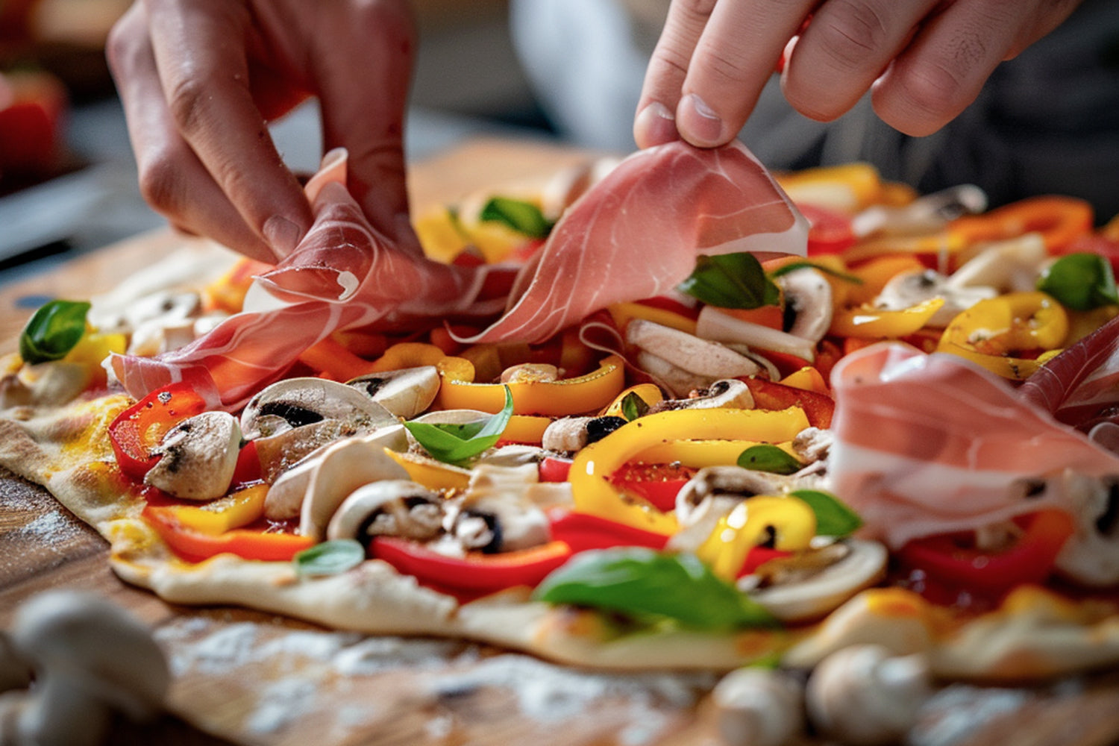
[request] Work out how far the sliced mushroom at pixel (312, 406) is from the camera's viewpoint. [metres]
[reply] Around 0.457 m.
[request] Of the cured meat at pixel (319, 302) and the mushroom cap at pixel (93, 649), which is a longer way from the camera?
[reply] The cured meat.
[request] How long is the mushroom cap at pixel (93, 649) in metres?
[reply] Around 0.037 m.
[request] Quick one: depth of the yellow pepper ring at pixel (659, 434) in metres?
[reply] Around 0.432 m.
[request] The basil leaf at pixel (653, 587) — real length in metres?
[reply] Around 0.053 m.
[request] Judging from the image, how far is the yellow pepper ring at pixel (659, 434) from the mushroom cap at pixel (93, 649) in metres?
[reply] Around 0.162 m.
